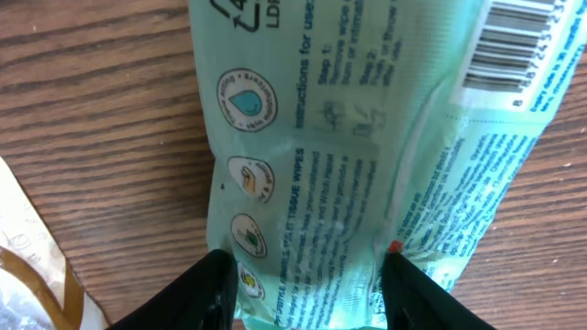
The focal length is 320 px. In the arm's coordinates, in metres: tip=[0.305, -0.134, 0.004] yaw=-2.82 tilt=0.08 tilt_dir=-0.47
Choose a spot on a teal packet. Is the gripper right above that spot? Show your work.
Teal packet: at (385, 82)
Where the gripper would land: (304, 267)
Error right in the picture ≈ 0.016 m
Error up in the picture ≈ 0.057 m
Picture right, in the arm's axes = (cos(yaw), sin(yaw)) = (cos(-2.82), sin(-2.82)) = (-0.949, -0.316)
Picture up, in the arm's axes = (-sin(yaw), cos(yaw)) = (0.316, -0.949)
Move = error right * picture right + error up * picture up = 0.016 * (-0.949, -0.316) + 0.057 * (0.316, -0.949) = (0.003, -0.059) m
New position = tip + move = (0.305, -0.134) + (0.003, -0.059) = (0.308, -0.193) m
Distance to move = sqrt(0.003^2 + (-0.059)^2) = 0.059 m
Lined up (within 0.02 m)? 0.059 >= 0.02, so no
